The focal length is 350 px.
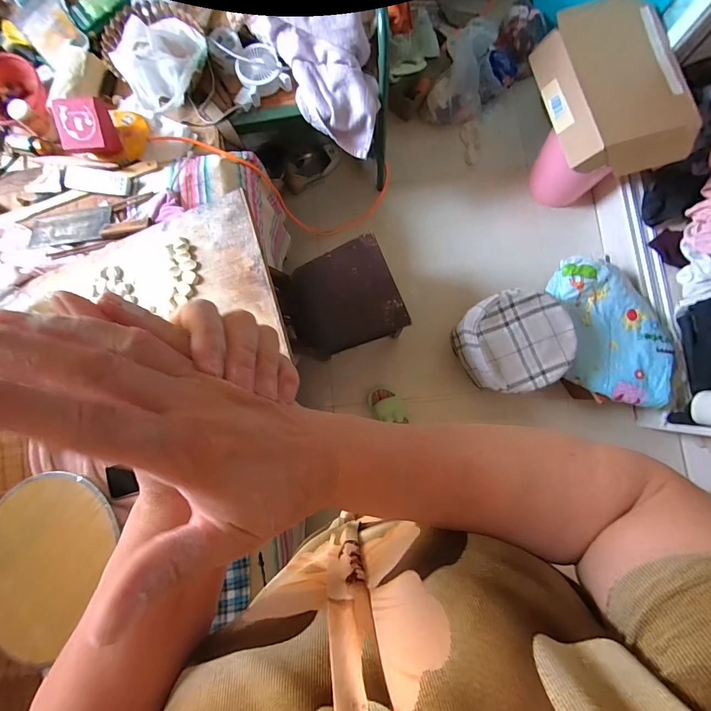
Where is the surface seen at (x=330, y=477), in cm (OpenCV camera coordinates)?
(-1.3, 6.3, 18.0)

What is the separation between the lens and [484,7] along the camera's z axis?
1474mm

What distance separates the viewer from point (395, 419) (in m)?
1.118

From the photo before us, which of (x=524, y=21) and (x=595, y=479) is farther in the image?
(x=524, y=21)

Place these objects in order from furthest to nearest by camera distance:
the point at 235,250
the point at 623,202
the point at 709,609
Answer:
the point at 623,202, the point at 235,250, the point at 709,609

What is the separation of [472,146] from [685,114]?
609 mm

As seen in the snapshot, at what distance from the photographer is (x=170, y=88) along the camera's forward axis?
2.819 feet

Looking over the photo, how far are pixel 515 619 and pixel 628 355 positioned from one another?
1.125 metres

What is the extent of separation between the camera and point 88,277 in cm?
77.2

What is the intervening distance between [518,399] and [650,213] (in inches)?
28.04

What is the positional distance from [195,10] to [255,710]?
1.400 metres

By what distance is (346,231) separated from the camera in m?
1.290

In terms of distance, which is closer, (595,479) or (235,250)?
(595,479)

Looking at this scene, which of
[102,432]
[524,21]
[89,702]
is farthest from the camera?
[524,21]

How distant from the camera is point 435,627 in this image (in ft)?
0.548

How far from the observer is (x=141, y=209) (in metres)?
0.847

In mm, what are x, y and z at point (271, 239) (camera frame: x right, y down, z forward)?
(-253, -349, 1052)

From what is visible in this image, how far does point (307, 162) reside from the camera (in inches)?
53.50

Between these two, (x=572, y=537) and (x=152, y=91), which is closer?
(x=572, y=537)

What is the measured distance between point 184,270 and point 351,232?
0.713 meters

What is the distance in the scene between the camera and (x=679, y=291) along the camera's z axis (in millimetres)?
1054

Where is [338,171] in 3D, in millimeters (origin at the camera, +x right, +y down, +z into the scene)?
(-65, -708, 1354)

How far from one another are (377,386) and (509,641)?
1117mm
